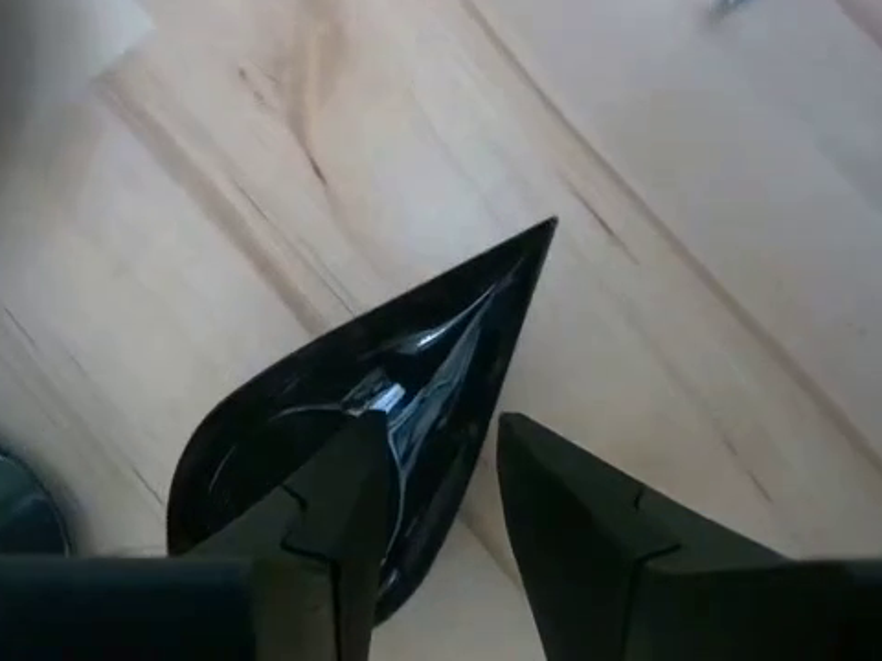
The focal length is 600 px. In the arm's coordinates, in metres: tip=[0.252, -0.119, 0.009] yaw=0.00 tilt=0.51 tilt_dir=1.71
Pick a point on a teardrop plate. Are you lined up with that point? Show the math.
Teardrop plate: pixel (348, 375)
Spot straight below the gripper: (442, 435)
Error right in the picture ~ -0.018 m
Error up in the picture ~ 0.011 m
Picture right, in the arm's axes = (cos(yaw), sin(yaw)) = (cos(0.00), sin(0.00)) = (1.000, 0.000)
Picture up, in the arm's axes = (-sin(yaw), cos(yaw)) = (0.000, 1.000)
Move = error right * picture right + error up * picture up = -0.018 * (1.000, 0.000) + 0.011 * (0.000, 1.000) = (-0.018, 0.011) m
Target = tip + move = (0.252, -0.119) + (-0.018, 0.011) = (0.234, -0.108) m
Length of the move = sqrt((-0.018)**2 + 0.011**2) = 0.021 m
Lined up (within 0.02 m)? 0.021 >= 0.02, so no
